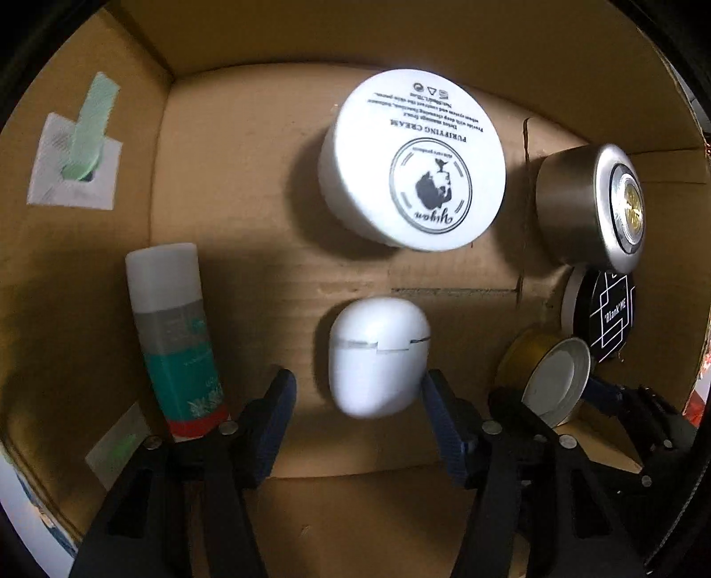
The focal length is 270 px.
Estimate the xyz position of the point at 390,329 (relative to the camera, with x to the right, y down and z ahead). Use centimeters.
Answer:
(1.3, 1.1, 10.1)

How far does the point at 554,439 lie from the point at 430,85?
126mm

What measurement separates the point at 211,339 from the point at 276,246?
53 mm

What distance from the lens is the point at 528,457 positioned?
6.1 centimetres

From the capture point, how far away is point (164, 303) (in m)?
0.079

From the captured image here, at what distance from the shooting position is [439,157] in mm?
76

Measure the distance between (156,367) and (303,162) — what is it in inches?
4.04

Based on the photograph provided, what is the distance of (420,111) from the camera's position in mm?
71

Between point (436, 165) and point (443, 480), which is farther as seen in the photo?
point (443, 480)

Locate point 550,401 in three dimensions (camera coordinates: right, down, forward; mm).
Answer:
(122, 64, 131)

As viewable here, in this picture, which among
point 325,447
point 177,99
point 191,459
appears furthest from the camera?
point 325,447

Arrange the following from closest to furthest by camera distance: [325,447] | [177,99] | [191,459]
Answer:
[191,459], [177,99], [325,447]

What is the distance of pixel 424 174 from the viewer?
76 mm

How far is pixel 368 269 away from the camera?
119 mm

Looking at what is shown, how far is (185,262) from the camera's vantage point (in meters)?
0.085

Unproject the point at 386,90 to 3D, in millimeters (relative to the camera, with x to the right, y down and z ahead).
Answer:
(9, -67, 68)

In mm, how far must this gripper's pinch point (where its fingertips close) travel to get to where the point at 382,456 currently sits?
62

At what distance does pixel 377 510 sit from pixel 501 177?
0.549ft

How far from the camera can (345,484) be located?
0.134 meters

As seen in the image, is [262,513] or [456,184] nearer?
[456,184]

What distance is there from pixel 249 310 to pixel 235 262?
2.2 centimetres

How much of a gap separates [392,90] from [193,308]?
0.104 m

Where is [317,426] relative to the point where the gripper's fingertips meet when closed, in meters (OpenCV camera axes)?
(-0.021, 0.031, 0.001)

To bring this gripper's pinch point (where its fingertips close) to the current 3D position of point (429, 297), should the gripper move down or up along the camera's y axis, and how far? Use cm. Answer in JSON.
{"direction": "up", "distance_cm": 3.6}

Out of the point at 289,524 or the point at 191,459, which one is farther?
the point at 289,524

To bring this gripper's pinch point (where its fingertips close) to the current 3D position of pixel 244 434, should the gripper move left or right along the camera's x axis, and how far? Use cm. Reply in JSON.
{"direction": "left", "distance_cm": 3.5}

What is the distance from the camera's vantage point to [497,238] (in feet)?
0.417
